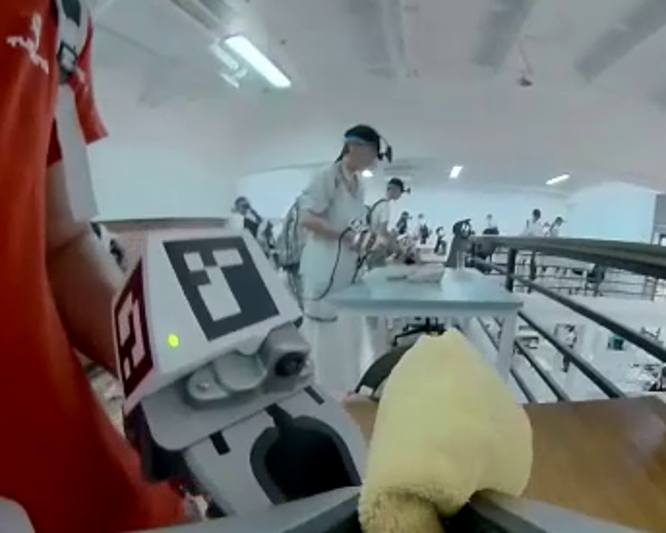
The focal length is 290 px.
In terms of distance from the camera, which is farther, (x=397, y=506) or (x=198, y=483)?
(x=198, y=483)

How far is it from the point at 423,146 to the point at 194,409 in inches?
199.41

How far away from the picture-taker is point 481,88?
3.821 meters

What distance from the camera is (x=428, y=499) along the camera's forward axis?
6.4cm

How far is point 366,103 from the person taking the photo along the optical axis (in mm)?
4399

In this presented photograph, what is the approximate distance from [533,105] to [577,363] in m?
4.648

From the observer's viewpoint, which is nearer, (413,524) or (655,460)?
(413,524)

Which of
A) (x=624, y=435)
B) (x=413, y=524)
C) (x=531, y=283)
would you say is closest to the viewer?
(x=413, y=524)

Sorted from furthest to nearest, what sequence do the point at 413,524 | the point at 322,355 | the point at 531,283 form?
the point at 322,355 → the point at 531,283 → the point at 413,524

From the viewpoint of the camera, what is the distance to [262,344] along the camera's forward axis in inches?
6.12

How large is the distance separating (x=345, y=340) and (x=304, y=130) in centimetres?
422.9

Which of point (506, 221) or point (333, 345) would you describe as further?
point (506, 221)

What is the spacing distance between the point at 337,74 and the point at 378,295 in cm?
421.5

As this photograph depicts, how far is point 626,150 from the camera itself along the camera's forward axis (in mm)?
3253

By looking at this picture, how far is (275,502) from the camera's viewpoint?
0.110m

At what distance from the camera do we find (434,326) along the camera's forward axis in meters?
2.622

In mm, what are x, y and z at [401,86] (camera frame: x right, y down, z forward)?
(865, -2728, 4136)

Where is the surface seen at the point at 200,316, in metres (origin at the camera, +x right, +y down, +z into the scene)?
(-0.062, 0.021, 0.135)

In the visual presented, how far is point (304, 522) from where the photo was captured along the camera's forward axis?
0.061m

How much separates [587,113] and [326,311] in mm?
5069

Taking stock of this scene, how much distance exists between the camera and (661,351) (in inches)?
13.90

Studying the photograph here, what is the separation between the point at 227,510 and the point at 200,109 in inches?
220.96

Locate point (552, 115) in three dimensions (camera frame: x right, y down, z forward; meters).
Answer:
(3.152, -2.584, 3.612)
